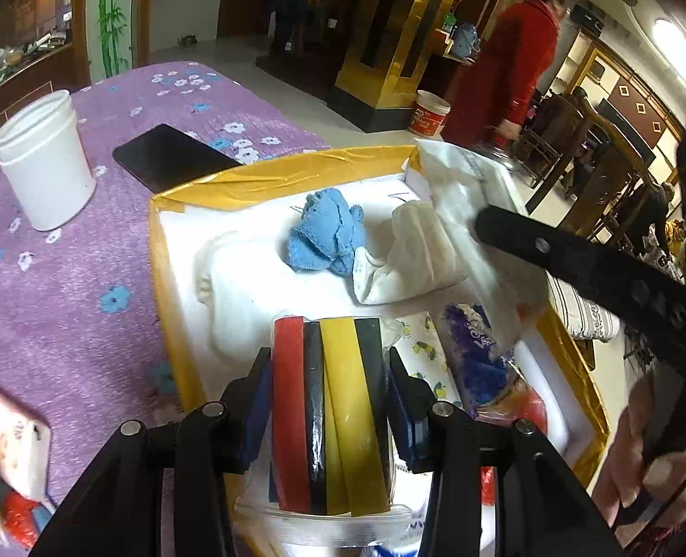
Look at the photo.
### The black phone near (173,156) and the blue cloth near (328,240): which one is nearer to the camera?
The blue cloth.

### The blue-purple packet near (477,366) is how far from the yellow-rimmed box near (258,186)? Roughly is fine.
About 19cm.

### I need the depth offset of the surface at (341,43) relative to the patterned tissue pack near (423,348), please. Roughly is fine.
About 198cm.

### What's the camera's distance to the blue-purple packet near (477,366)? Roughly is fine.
About 15cm.

